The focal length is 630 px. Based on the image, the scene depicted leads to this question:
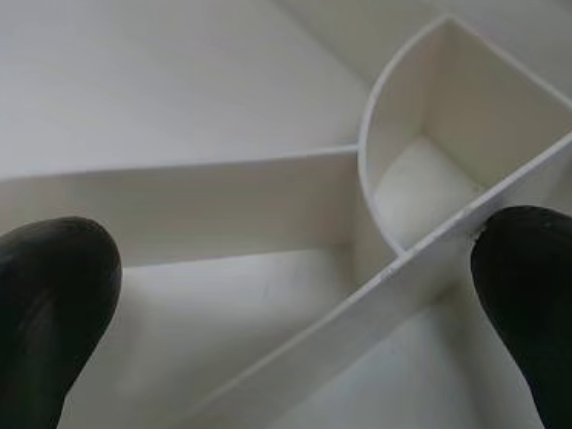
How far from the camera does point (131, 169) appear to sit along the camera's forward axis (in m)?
0.105

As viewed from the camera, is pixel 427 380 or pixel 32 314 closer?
pixel 32 314

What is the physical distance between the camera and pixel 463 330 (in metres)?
0.110

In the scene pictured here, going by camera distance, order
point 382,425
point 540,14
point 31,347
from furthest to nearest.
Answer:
point 540,14 → point 382,425 → point 31,347

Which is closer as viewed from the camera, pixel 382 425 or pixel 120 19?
pixel 382 425

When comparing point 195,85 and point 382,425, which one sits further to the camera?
point 195,85

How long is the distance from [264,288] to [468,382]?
38mm

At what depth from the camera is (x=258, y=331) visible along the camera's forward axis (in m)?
0.114

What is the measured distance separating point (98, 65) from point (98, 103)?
0.040 ft

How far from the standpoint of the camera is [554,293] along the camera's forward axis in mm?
81

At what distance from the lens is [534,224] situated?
8.9 centimetres

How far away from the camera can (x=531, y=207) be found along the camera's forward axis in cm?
9.4

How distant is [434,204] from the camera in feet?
0.402

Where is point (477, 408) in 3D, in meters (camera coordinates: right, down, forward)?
(0.031, 0.032, 0.105)

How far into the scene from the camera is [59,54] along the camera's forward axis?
0.154 meters

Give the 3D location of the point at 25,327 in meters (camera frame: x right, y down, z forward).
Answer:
(-0.029, 0.012, 0.066)

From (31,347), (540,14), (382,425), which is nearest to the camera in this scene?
(31,347)

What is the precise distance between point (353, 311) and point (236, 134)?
57 millimetres

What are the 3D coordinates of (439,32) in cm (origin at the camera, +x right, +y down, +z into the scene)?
(2.7, -3.3, 11.4)

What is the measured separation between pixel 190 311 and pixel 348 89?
0.061 metres

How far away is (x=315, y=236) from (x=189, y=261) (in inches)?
0.96

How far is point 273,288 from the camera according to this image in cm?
11.5
